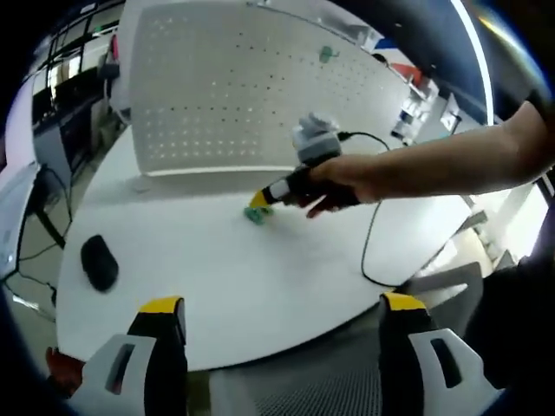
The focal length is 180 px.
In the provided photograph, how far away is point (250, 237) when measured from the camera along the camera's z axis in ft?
1.00

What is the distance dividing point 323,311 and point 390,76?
58.3cm

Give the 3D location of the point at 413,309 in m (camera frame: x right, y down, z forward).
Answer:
(0.073, 0.054, 0.071)

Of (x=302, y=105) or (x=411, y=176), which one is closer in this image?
(x=411, y=176)

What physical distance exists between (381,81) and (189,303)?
0.63m

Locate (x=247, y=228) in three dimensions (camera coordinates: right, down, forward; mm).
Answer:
(-57, 28, 317)

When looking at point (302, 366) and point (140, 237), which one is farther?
point (140, 237)

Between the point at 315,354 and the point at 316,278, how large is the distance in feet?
0.41

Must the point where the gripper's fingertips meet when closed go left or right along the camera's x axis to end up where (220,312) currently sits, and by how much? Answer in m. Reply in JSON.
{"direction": "left", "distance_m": 0.076}

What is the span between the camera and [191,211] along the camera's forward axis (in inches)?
12.17

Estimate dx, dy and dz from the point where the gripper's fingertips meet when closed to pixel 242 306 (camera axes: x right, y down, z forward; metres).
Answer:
(-0.048, 0.076, 0.098)

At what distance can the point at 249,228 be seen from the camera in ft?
1.05

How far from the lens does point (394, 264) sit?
34.2cm

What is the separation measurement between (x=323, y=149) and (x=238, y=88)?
20.4 cm

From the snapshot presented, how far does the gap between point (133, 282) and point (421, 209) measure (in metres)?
0.88

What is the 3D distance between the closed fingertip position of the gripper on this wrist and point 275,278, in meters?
0.15

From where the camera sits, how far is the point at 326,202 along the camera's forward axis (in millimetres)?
280

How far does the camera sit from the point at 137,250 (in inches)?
8.80

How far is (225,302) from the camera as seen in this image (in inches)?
8.63

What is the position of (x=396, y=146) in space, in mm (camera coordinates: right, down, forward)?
(1009, -565, 1299)

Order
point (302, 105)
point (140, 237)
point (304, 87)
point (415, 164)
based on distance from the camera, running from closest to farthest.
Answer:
point (415, 164) < point (140, 237) < point (304, 87) < point (302, 105)

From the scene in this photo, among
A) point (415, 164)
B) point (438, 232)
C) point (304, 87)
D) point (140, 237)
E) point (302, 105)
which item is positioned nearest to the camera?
point (415, 164)

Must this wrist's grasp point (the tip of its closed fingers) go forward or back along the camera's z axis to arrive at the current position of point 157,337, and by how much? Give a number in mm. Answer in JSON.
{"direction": "back", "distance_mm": 71}

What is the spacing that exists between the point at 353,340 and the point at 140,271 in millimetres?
336

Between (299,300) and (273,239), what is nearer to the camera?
(299,300)

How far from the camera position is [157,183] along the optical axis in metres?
0.33

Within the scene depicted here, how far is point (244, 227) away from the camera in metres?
0.32
